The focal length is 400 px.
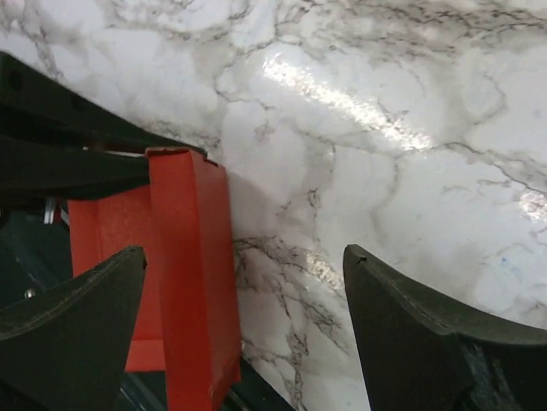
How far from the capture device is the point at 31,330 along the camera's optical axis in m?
0.07

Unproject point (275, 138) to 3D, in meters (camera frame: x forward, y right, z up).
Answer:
(0.281, 0.001, 0.048)

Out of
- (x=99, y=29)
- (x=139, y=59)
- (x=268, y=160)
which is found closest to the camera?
(x=268, y=160)

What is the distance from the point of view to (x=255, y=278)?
0.929 feet

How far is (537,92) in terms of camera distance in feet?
0.71

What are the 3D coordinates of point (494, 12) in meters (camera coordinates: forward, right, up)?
(0.228, 0.126, 0.110)

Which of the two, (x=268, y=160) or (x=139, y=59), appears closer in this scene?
(x=268, y=160)

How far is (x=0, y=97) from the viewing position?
0.15 m

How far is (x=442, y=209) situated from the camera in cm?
23.5

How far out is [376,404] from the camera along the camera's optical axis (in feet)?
0.36

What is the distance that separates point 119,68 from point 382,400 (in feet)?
1.12

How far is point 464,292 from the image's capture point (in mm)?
228

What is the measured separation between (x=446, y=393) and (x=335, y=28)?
24.9cm

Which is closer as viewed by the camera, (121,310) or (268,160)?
(121,310)

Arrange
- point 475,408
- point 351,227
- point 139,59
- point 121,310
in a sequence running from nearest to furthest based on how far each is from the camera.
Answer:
point 475,408, point 121,310, point 351,227, point 139,59

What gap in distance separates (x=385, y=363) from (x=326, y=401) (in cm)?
18.0

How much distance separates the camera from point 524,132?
0.721 ft

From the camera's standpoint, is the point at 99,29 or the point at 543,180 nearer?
the point at 543,180

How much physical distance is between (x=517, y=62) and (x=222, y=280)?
0.691 feet

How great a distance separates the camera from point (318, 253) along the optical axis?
0.868 ft

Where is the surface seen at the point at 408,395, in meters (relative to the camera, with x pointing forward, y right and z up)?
(0.086, 0.029, -0.041)

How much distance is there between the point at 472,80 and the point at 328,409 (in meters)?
0.22

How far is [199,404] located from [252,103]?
0.651ft
